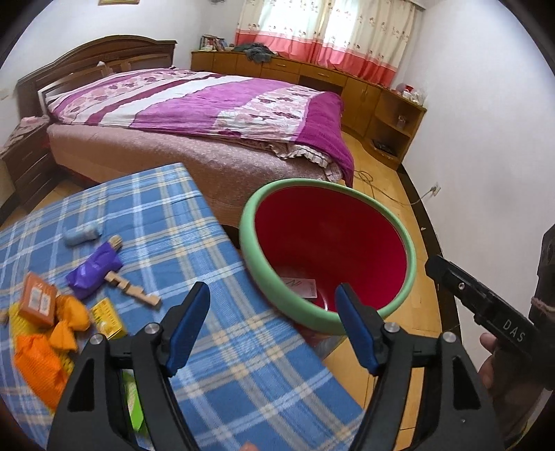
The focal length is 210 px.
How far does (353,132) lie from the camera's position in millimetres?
2431

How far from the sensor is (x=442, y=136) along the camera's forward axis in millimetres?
1211

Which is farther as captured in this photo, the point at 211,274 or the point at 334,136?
the point at 334,136

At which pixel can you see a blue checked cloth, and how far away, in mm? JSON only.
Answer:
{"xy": [167, 222], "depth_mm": 265}

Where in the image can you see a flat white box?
[300, 288]

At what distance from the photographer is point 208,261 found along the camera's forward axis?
9.37 inches

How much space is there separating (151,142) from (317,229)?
67.2 cm

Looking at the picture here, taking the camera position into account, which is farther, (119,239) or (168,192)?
(168,192)

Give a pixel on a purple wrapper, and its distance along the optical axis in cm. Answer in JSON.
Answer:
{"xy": [94, 271], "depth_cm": 16.8}

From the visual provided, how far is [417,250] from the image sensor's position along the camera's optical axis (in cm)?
118.5

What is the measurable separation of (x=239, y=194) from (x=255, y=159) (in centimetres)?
12.3

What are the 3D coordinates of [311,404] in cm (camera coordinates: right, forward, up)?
(3.3, 14.5, -16.2)

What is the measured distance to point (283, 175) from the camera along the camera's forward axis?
614mm

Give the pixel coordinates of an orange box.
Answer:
(36,300)

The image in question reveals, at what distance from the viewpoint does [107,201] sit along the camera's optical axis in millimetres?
265

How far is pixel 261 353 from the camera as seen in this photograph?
0.177 metres

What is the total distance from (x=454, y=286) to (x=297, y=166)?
0.558m

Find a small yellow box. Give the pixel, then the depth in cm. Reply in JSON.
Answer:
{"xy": [108, 317], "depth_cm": 14.3}

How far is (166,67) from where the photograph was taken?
1.824 meters

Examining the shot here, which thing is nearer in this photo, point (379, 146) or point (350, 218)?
point (350, 218)

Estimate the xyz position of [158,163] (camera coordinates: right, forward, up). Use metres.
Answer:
(-0.421, 0.658, 0.237)

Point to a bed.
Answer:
[194, 104]

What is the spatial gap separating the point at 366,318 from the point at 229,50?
351.0cm
